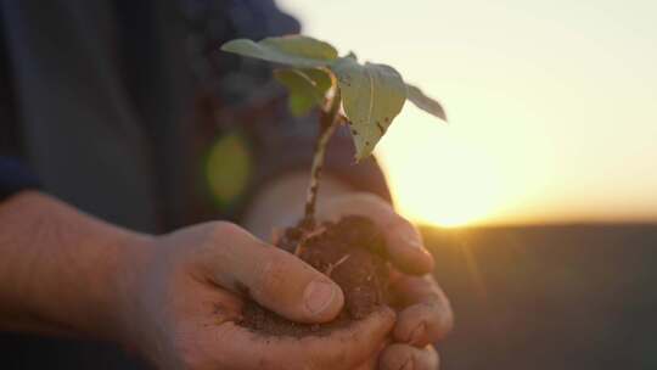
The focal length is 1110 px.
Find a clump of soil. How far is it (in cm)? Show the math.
Pixel: (340, 263)
Edges: (256, 331), (382, 235)
Size in the image = √((382 − 256)² + (331 − 235)²) = 158 px
Physical size ≈ 7.9 cm
Depth = focal length × physical size / size in the image = 1110 × 7.9 / 158 = 55.5 cm
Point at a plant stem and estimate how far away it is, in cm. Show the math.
Pixel: (319, 158)
Edges: (304, 228), (336, 90)
Size in the image = √((336 − 304)² + (228 − 90)²) = 142 px
Physical size ≈ 7.1 cm
Depth = focal length × physical size / size in the image = 1110 × 7.1 / 142 = 55.5 cm
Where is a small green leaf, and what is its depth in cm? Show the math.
Pixel: (286, 50)
Edges: (222, 45), (336, 54)
Size in the image = √((336 − 222)² + (54 − 45)²) = 114 px
Physical size ≈ 5.4 cm
Depth = focal length × physical size / size in the image = 1110 × 5.4 / 114 = 52.6 cm
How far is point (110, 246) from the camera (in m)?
0.59
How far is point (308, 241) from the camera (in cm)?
56.2
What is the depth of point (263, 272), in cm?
50.5
